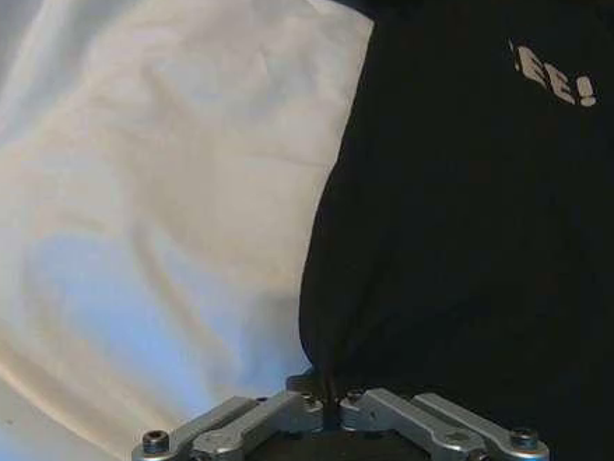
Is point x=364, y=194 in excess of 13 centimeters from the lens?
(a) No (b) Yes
(b) Yes

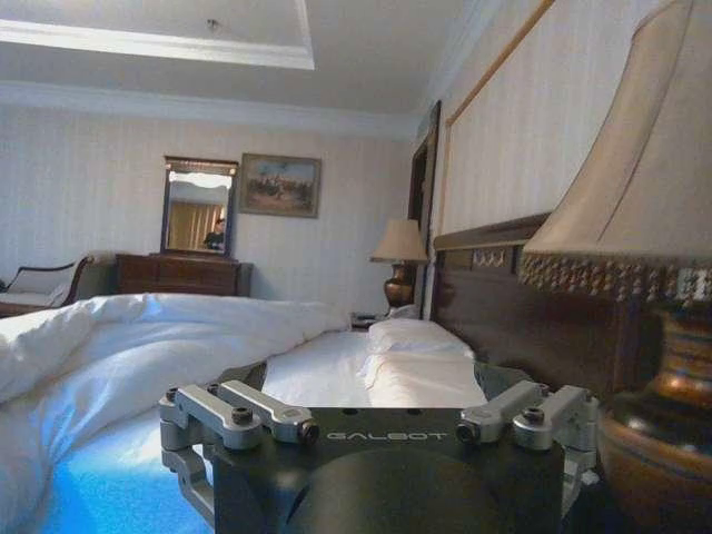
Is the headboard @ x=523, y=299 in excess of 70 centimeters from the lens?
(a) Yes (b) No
(a) Yes

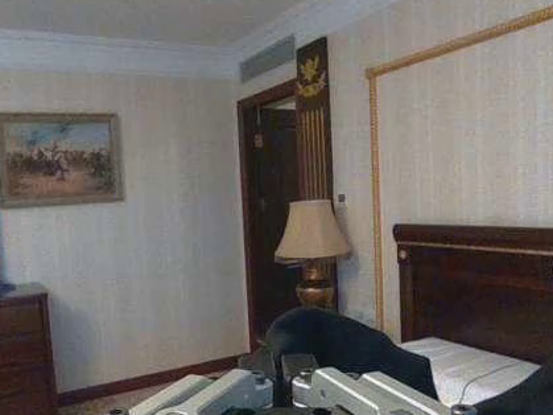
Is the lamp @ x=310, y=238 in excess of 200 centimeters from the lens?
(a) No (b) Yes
(b) Yes

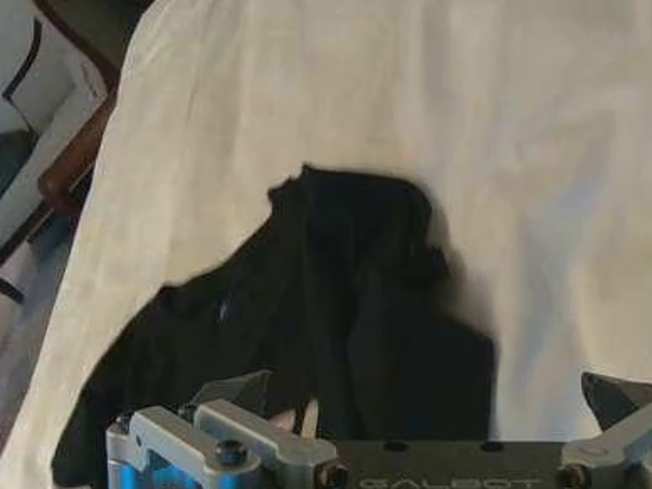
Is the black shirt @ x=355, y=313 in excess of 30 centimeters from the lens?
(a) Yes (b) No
(a) Yes

